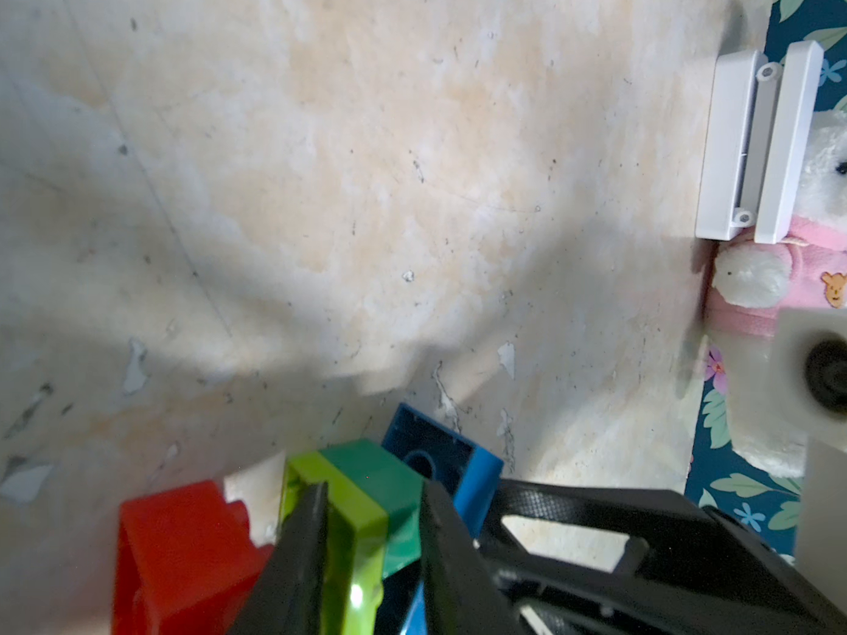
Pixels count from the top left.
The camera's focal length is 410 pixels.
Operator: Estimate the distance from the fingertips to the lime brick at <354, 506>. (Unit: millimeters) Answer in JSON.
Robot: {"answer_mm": 6}
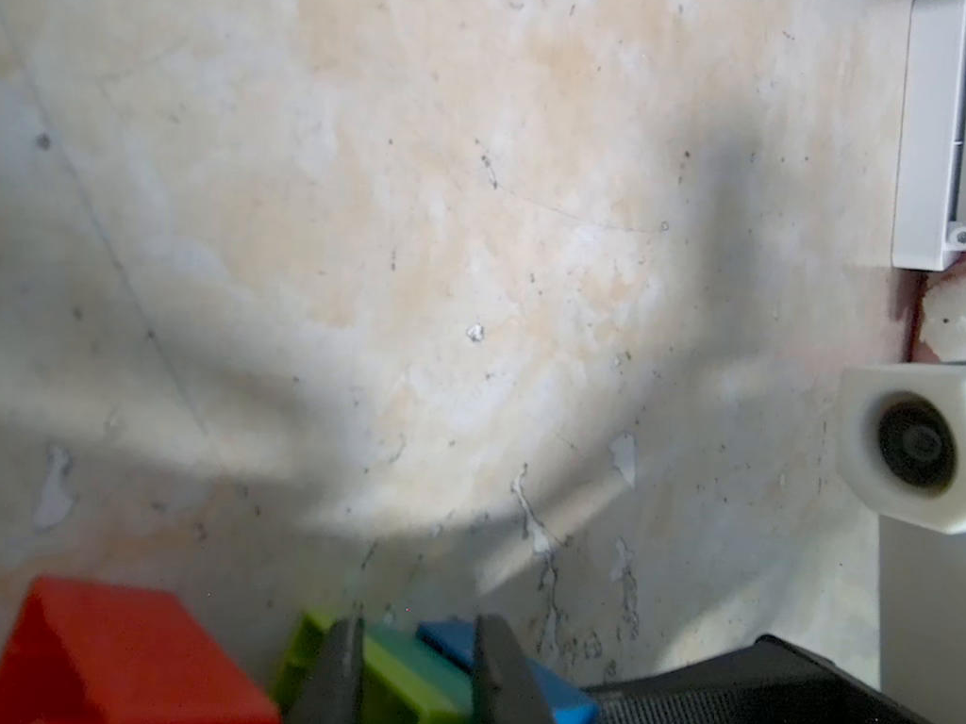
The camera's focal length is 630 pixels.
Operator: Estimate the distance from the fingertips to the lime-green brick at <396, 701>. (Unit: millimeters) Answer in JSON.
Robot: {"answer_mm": 10}
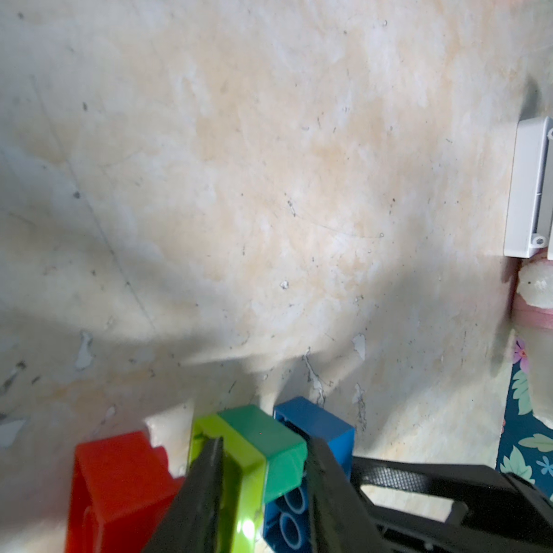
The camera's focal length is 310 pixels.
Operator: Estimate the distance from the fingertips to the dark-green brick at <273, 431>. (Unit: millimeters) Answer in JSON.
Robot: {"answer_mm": 18}
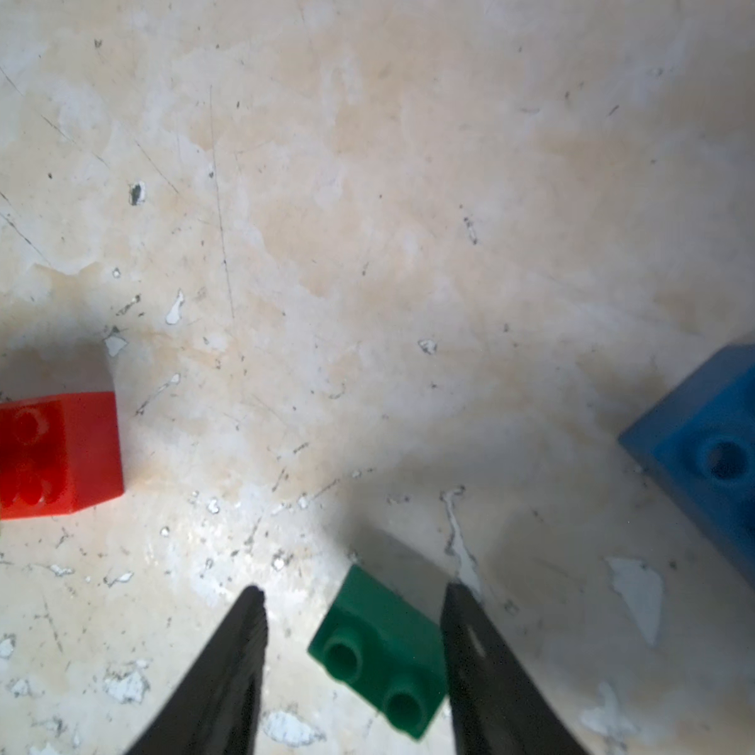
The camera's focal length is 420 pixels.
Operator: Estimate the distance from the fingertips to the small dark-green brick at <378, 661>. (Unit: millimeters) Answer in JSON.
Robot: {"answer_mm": 13}
